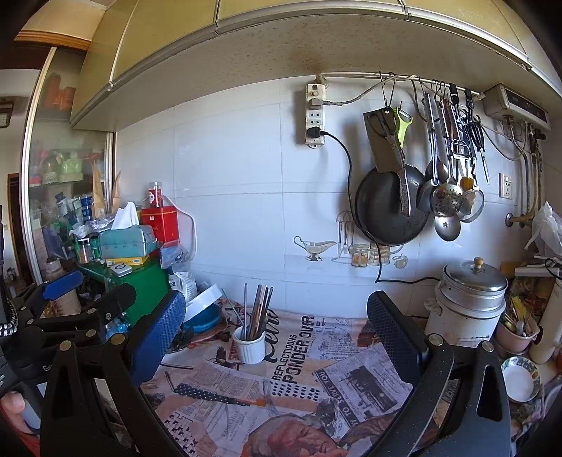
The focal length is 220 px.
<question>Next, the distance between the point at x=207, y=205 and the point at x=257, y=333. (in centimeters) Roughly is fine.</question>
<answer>About 47 cm</answer>
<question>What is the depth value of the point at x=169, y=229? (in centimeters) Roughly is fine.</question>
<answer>About 75 cm</answer>
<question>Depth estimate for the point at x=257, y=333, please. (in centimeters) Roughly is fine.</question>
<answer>About 58 cm</answer>
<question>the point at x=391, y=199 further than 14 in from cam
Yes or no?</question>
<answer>Yes</answer>
